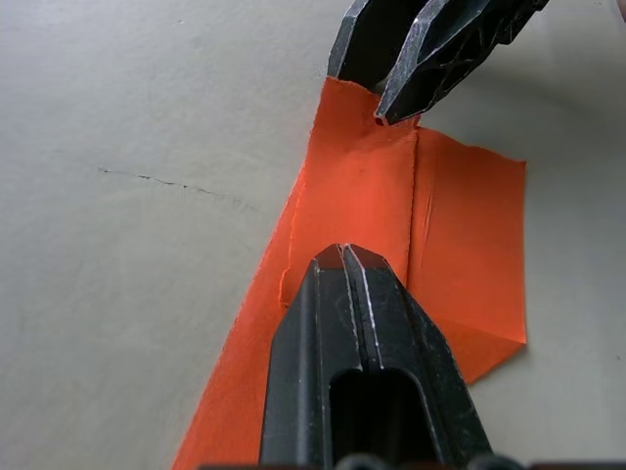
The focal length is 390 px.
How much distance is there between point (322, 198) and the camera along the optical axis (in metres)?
0.11

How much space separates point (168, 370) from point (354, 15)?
12.8 cm

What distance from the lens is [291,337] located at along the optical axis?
0.223 feet

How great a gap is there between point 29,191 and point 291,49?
11.0 cm

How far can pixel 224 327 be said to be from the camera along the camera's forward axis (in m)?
0.09

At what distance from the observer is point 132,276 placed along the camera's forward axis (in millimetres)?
95

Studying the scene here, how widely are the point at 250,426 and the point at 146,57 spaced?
13.5cm

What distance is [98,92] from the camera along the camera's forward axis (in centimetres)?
13.0

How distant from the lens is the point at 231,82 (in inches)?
5.68

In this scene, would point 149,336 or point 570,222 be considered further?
point 570,222

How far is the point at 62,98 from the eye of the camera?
126 mm

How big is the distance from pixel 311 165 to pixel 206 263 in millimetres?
44

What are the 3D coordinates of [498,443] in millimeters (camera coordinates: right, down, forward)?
(43, 48, 88)

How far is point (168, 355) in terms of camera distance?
0.282 feet

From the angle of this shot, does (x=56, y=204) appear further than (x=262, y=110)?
No

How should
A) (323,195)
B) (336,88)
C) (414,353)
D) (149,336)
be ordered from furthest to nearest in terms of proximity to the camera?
1. (336,88)
2. (323,195)
3. (149,336)
4. (414,353)

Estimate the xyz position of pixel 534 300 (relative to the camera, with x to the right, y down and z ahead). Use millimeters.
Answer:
(64, 19, 110)

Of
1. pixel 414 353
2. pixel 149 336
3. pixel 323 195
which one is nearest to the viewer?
pixel 414 353

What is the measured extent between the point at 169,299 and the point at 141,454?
0.03 meters

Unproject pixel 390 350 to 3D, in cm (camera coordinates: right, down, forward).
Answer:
(1.2, 1.8, 6.0)

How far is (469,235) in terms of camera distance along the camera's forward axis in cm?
11.9

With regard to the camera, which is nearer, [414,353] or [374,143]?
[414,353]

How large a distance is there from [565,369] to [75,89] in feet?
0.56
